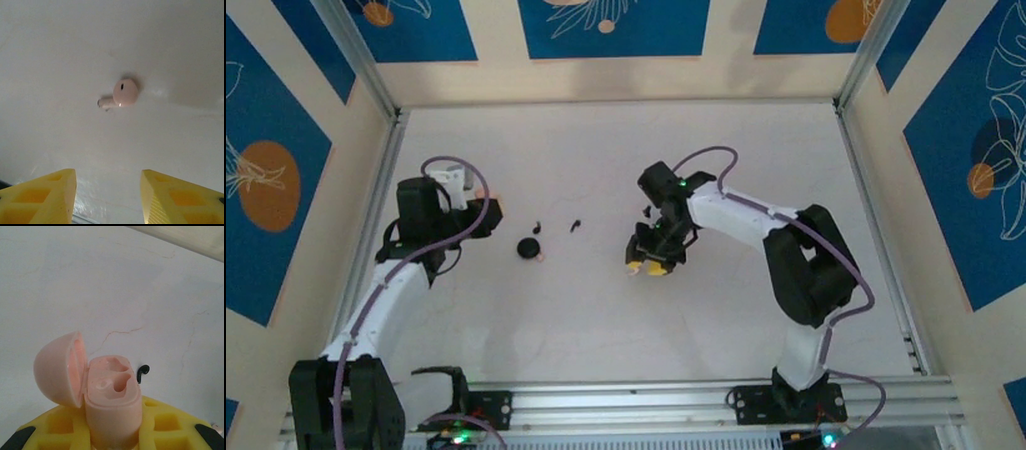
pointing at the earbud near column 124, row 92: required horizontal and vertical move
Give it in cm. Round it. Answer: 1 to the right, 3 up
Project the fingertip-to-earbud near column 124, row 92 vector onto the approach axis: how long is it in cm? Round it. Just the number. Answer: 4
